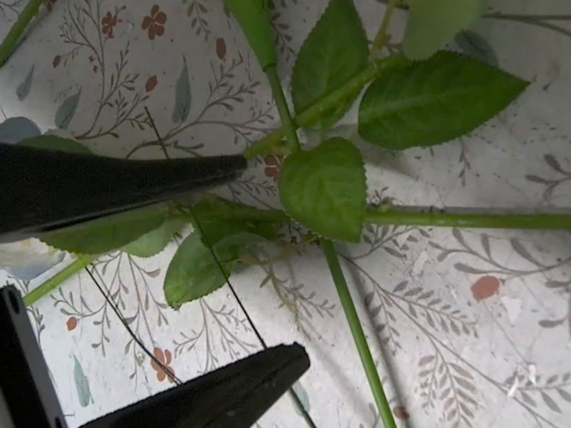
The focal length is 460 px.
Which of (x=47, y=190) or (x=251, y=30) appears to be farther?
(x=251, y=30)

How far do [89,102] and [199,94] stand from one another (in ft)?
0.28

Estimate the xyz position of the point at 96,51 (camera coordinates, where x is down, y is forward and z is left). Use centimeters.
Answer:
(-8.6, 27.9, 10.4)

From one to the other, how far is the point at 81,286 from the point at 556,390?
10.20 inches

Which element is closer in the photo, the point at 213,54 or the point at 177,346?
the point at 213,54

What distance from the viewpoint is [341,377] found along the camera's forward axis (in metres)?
0.20

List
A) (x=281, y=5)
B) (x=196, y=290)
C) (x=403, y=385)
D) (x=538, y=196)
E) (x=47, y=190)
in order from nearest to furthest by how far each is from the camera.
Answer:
(x=47, y=190) < (x=538, y=196) < (x=403, y=385) < (x=281, y=5) < (x=196, y=290)

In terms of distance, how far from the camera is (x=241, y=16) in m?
0.20

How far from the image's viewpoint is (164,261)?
25.4 centimetres

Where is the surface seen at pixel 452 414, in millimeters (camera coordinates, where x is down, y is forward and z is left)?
(72, 170, -65)

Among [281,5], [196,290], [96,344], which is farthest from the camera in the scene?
[96,344]

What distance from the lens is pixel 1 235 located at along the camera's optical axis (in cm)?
11.8

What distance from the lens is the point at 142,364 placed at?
10.58 inches

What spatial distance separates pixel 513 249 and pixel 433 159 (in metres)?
0.04

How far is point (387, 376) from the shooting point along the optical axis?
0.607 feet

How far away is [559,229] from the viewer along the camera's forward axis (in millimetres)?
145

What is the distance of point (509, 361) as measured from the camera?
15.6 cm

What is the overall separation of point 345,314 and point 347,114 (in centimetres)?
7.7

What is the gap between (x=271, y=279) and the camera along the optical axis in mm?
216

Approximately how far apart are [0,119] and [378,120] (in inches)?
10.93

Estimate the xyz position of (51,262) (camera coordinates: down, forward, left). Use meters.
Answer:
(0.027, 0.296, 0.134)

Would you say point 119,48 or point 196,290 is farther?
point 119,48

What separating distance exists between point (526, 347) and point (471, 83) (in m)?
0.09
